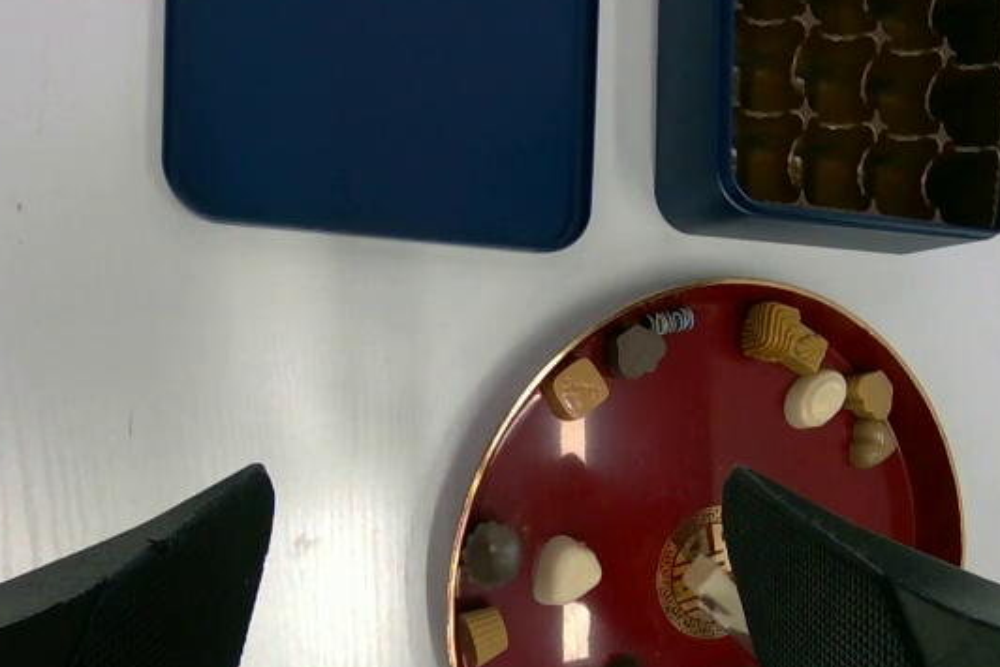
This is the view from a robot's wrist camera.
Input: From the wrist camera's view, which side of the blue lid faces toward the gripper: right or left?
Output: right
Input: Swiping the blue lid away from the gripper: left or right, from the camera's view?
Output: left
